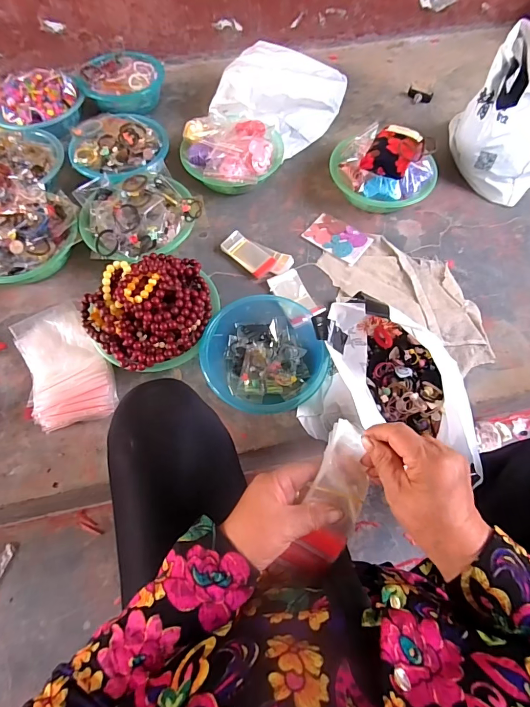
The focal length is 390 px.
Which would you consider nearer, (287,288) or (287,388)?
(287,388)

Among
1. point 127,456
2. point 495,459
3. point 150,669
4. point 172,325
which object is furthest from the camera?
point 172,325

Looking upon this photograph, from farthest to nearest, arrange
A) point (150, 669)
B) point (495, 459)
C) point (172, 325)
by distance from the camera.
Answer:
1. point (172, 325)
2. point (495, 459)
3. point (150, 669)

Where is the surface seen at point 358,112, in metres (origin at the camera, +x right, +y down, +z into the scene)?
(0.264, -0.679, 1.100)

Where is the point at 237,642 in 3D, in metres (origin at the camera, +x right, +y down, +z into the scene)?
(-0.018, 0.187, 0.252)

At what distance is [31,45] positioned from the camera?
42.04 inches

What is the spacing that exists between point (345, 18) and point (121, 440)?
1.414m

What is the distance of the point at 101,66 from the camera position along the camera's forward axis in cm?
104.9

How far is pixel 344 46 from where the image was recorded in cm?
125.9

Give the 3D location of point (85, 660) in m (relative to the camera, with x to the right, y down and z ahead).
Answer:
(-0.135, 0.232, 0.294)

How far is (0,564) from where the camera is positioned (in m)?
0.784

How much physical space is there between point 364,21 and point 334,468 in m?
1.449

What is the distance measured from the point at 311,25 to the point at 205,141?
65.9 centimetres

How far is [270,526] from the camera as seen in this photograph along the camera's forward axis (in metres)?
0.322

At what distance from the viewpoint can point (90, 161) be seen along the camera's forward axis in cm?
87.8

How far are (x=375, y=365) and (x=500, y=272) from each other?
0.440 m

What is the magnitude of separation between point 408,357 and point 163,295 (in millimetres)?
429

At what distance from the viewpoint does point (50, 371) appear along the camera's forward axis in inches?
28.24

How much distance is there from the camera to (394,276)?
0.852 m

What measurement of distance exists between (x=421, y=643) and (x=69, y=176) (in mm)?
1146

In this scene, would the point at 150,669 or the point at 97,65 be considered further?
the point at 97,65

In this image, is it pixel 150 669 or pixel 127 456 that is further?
pixel 127 456

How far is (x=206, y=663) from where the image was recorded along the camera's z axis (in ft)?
0.799
